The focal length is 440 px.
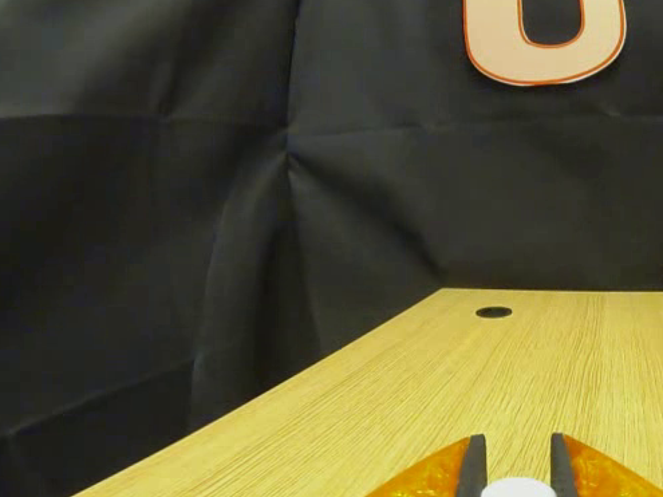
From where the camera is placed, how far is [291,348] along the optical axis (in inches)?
31.02

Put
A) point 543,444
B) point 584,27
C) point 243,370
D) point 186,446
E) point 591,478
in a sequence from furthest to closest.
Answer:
point 243,370 → point 584,27 → point 186,446 → point 543,444 → point 591,478

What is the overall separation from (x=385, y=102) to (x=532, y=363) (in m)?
0.550

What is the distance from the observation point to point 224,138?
669mm

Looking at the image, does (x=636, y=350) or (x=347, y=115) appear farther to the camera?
(x=347, y=115)

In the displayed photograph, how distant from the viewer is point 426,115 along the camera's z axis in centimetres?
68.7

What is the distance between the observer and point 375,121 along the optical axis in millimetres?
732

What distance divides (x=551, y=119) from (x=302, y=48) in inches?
19.86

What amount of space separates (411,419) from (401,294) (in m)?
0.463

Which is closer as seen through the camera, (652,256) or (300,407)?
(300,407)

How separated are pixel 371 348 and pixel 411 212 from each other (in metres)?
0.322

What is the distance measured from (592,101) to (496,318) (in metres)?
0.411

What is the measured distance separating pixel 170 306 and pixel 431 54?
2.003 ft

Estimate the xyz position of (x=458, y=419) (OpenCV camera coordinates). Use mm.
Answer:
(94, 161, 317)

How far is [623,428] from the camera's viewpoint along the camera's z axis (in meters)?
0.247

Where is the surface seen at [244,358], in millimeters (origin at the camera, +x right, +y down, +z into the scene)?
(-158, 198, 695)

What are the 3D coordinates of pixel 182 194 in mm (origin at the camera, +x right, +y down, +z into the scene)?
(-232, -87, 621)

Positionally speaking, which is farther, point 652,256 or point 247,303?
point 247,303

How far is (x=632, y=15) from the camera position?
45.3 centimetres

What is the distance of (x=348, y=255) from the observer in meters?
0.794

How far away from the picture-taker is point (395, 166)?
0.731m

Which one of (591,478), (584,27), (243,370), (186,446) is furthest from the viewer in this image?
(243,370)

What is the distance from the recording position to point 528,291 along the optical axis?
0.672 meters
